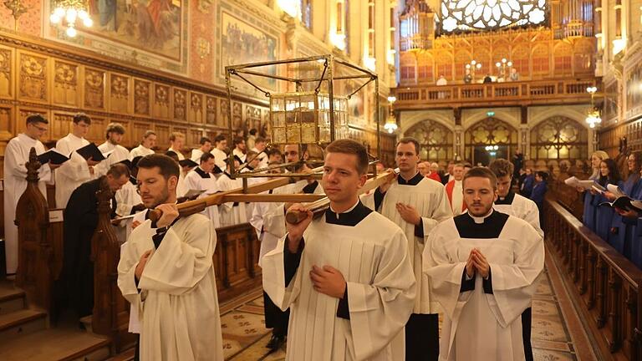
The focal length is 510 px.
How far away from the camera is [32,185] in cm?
525

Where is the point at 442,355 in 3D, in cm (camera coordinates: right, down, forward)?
(84, 121, 352)

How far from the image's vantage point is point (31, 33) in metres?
7.42

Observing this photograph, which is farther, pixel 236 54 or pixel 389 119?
pixel 389 119

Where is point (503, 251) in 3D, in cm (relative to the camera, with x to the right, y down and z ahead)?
(118, 46, 331)

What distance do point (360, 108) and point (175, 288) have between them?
66.4ft

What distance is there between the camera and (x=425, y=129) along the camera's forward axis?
88.7 feet

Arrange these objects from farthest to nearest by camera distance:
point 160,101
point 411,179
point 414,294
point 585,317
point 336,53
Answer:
point 336,53, point 160,101, point 585,317, point 411,179, point 414,294

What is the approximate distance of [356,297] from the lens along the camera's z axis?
7.81 feet

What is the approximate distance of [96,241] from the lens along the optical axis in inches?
192

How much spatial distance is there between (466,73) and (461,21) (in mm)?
3546

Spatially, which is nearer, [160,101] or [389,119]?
[160,101]

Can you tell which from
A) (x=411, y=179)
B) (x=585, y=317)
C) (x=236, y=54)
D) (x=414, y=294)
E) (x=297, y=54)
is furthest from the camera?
(x=297, y=54)

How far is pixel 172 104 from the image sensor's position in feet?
34.6

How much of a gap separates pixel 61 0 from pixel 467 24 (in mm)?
25074

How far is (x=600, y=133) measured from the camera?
22.5 metres

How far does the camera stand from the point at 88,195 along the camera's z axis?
5117 millimetres

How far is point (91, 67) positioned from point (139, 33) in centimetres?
144

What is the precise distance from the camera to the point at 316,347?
2.49 metres

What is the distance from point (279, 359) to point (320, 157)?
9272 millimetres

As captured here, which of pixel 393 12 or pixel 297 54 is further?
pixel 393 12

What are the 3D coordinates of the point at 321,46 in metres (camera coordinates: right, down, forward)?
(0.02, -4.82, 18.38)

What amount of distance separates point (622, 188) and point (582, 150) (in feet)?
67.6
